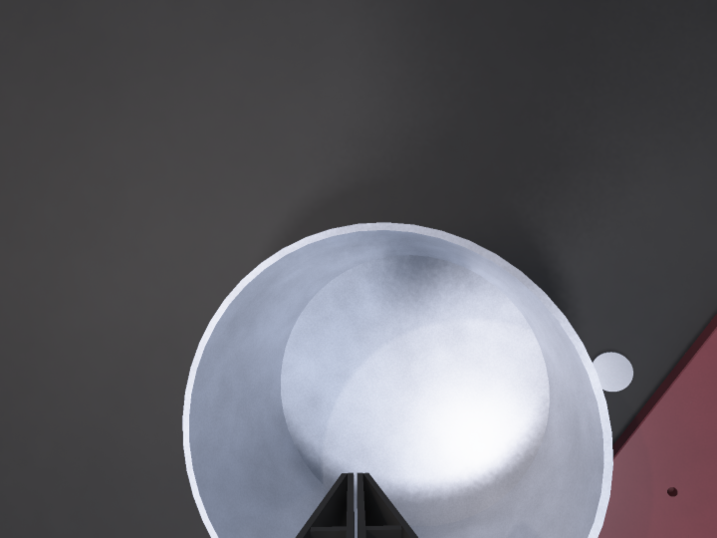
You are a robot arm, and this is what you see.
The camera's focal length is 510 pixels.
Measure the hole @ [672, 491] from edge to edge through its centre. About 0.4 cm
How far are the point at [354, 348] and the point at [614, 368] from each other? About 13.0 cm
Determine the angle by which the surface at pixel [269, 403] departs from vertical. About 7°
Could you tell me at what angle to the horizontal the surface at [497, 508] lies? About 81°
